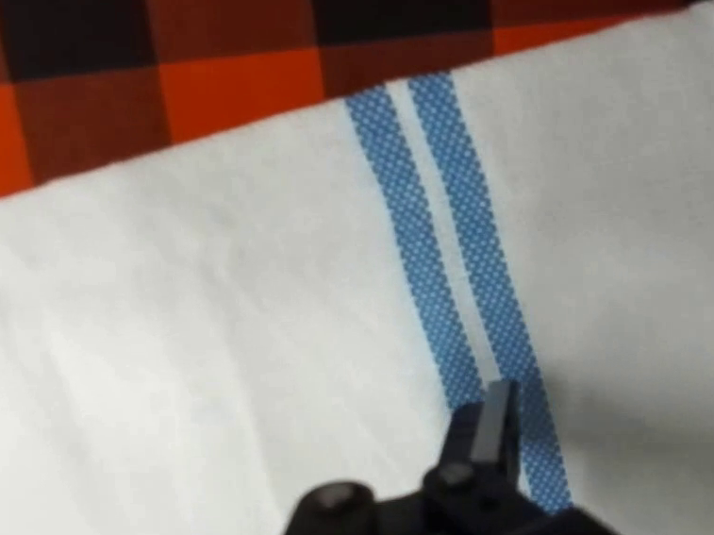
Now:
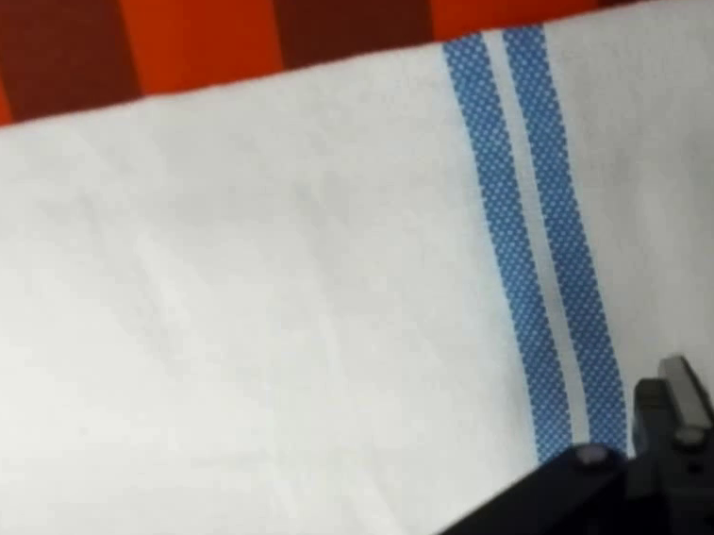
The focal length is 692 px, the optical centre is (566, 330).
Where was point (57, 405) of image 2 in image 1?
[80, 529]
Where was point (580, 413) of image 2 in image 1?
out of view
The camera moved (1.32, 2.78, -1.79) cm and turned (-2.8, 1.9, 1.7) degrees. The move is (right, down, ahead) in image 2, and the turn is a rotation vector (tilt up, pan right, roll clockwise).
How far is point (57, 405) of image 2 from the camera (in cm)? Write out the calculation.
Same point in image 1: (80, 529)
Lens distortion: small
Without the rotation = (80, 529) rotated by (2.8, -1.9, -1.7) degrees = (58, 512)
Parallax in y = 512 − 405 = 107 px
Pixels from centre = 512 − 330 = 182 px
Depth = (focal length × move down − pixels from centre × move ahead) ÷ parallax = (692 × 2.78 − 182 × (-1.79)) ÷ 107 = (1923.76 − (-325.78)) ÷ 107 = 2249.54 ÷ 107 = 21.0 cm
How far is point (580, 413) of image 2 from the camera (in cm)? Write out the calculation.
Same point in image 1: out of view, so can't triangulate
Estimated depth ≈ 19.2 cm
